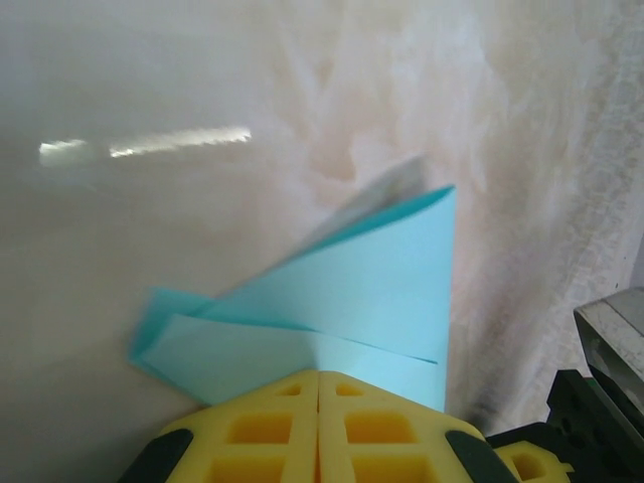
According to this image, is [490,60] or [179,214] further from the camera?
[490,60]

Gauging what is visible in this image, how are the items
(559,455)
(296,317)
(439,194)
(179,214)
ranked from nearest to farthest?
1. (179,214)
2. (296,317)
3. (439,194)
4. (559,455)

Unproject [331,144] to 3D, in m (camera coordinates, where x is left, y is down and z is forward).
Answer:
(-0.003, -0.020, 0.080)

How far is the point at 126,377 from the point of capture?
0.062m

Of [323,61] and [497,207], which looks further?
[497,207]

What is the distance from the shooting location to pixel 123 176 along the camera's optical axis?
0.178 feet

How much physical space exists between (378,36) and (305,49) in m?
0.021

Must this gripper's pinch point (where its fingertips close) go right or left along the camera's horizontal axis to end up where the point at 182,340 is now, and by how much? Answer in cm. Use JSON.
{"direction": "left", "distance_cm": 2.3}

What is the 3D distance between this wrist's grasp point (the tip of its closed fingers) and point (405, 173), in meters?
0.057

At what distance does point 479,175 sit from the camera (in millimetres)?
129

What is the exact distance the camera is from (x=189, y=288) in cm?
6.6

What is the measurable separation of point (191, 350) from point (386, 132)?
2.47 inches

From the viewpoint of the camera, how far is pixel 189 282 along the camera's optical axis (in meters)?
0.065

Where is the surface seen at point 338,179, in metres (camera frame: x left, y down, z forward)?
(-0.005, -0.014, 0.084)

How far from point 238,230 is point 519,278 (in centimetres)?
16.0

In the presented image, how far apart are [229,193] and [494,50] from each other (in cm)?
9.8

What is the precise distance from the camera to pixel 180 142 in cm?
5.9

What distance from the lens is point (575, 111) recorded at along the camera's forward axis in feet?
0.600

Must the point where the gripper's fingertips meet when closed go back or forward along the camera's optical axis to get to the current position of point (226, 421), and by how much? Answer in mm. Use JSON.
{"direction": "back", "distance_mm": 26}

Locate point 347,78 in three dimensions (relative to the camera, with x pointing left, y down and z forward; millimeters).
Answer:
(-6, -33, 79)

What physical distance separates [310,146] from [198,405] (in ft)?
0.173

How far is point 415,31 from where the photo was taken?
89 millimetres

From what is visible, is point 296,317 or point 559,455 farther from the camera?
point 559,455

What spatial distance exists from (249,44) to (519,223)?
14.5 centimetres

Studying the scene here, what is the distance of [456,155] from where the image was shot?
116 mm

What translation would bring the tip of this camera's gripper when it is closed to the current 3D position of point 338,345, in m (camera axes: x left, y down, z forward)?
(-0.005, -0.010, 0.002)

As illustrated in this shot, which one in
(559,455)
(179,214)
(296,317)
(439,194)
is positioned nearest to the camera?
(179,214)
